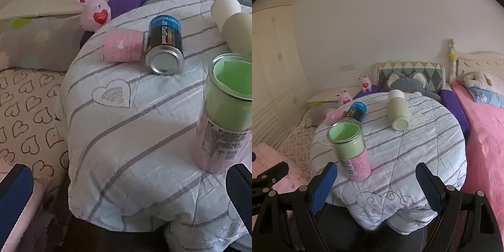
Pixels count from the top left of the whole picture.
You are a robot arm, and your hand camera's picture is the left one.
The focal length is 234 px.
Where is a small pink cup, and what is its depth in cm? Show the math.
Position in the image: (122, 45)
Edge pixels: (103, 45), (143, 47)
Span in pixels = √((143 − 103)² + (47 − 45)²) = 40 px
Actual span ≈ 6.9 cm
Depth = focal length × actual span ÷ span in pixels = 234 × 6.9 ÷ 40 = 40.4 cm
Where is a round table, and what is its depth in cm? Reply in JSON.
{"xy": [133, 149], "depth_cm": 30.3}
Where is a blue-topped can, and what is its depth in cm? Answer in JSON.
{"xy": [165, 45], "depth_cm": 35.6}
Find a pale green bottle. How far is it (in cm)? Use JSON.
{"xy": [241, 30], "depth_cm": 36.9}
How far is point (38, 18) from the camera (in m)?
1.289
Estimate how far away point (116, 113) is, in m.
0.347
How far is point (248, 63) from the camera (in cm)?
21.1
